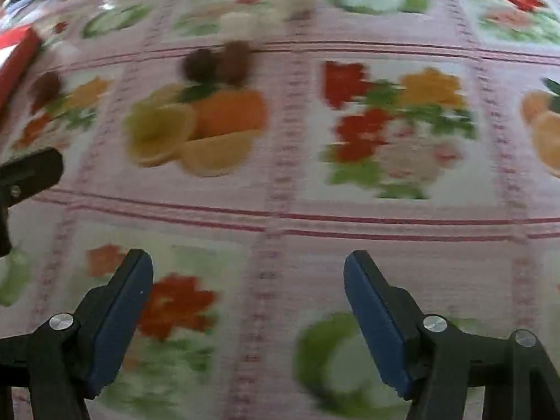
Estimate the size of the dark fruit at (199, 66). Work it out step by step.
True span ≈ 2.2 cm
Edges: (199, 48), (199, 82)
Span in the image = 82 - 48 = 34 px
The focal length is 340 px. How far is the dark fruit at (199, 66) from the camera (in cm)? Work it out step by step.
Depth = focal length × true span / span in the image = 340 × 2.2 / 34 = 22.0 cm
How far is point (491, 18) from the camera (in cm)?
19.1
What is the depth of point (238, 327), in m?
0.135
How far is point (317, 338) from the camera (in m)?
0.125
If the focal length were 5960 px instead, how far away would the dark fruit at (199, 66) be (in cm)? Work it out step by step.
Depth = focal length × true span / span in the image = 5960 × 2.2 / 34 = 385.6 cm
